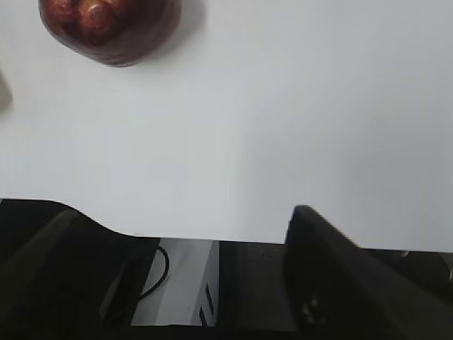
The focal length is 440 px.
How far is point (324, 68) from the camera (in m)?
0.259
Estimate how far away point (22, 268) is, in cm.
8.7
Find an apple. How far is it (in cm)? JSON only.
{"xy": [110, 5], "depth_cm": 19.4}
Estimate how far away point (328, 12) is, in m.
0.251
